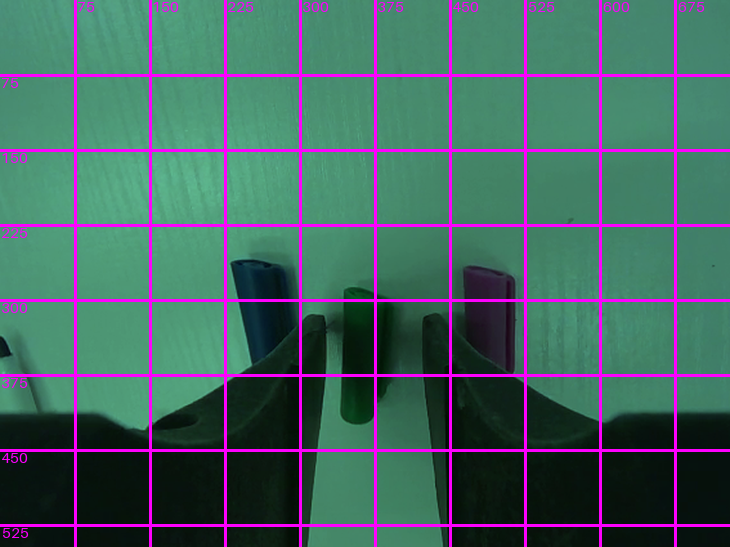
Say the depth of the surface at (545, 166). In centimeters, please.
13.3 centimeters
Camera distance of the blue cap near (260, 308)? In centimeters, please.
14.7 centimeters
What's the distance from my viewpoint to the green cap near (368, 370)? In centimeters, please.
15.0 centimeters
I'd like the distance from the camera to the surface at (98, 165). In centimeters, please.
15.0 centimeters
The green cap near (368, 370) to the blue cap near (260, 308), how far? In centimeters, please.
3.6 centimeters
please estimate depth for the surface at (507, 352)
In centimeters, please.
14.5 centimeters
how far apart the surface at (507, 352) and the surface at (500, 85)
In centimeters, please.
7.3 centimeters
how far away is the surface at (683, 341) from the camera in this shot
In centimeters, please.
14.1 centimeters
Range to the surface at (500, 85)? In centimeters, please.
12.9 centimeters
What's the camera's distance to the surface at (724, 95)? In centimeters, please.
12.2 centimeters
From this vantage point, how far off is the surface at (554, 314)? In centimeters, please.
14.4 centimeters
